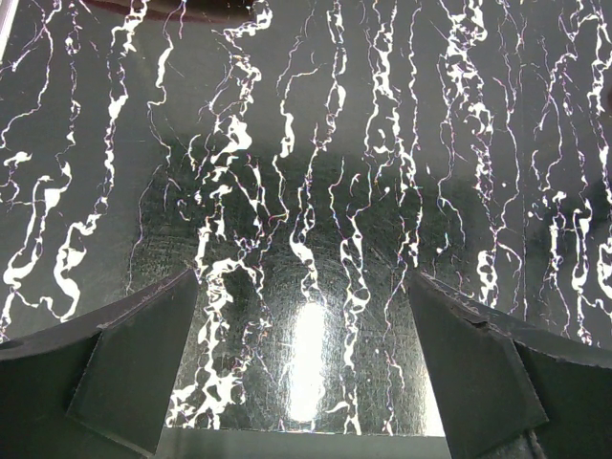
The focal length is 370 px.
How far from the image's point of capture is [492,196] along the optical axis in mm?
448

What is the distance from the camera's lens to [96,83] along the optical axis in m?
0.377

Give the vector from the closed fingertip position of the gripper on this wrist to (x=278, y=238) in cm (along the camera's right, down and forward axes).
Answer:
(-2.8, -1.4, 23.7)

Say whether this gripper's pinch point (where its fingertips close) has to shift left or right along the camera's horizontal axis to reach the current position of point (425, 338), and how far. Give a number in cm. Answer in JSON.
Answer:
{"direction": "right", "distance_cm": 4.4}

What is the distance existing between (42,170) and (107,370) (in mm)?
351

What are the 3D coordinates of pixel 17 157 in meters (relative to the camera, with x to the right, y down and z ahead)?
(-0.275, -0.072, 0.349)

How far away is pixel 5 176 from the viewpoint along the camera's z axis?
34.4 centimetres

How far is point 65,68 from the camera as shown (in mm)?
373

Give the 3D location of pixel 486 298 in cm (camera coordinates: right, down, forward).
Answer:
(20.4, 7.5, 42.2)

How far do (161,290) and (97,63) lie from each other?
14.56 inches

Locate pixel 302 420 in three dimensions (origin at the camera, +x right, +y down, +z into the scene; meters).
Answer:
(-0.005, 0.182, 0.360)

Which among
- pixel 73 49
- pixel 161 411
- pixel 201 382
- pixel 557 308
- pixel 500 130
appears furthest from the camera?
pixel 500 130

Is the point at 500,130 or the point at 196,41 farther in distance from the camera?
the point at 500,130

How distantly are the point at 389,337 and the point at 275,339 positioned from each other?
0.120m

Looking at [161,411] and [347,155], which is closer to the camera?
[161,411]

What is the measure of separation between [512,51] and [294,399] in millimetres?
517

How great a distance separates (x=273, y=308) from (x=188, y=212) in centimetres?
12.8

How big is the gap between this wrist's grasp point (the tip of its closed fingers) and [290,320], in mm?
235

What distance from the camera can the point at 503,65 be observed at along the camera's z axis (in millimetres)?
489

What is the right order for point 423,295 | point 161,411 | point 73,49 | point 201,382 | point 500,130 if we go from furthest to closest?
point 500,130 → point 73,49 → point 201,382 → point 423,295 → point 161,411

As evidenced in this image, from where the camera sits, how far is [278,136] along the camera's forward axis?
0.406m

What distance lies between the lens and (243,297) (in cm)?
36.8

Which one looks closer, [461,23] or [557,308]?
[557,308]

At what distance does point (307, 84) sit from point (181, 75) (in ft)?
0.453

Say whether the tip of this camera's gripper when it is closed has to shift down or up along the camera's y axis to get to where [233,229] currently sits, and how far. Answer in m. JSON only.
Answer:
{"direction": "up", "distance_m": 0.023}

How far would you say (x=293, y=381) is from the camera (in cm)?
36.4

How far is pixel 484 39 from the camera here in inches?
19.31
